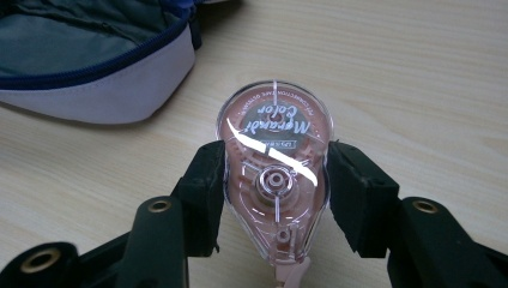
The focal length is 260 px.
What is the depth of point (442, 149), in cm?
16.4
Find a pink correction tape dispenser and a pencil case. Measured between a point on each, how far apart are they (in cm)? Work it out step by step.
Pink correction tape dispenser: pixel (273, 121), depth ~ 9.8 cm
Pencil case: pixel (97, 55), depth ~ 21.5 cm
Difference across the image ~ 15.2 cm
Depth difference = 21.5 - 9.8 = 11.7 cm
Straight-line distance = sqrt(difference across the image**2 + depth difference**2) = sqrt(15.2**2 + 11.7**2) = 19.2 cm
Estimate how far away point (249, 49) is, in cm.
22.4
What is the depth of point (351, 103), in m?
0.19
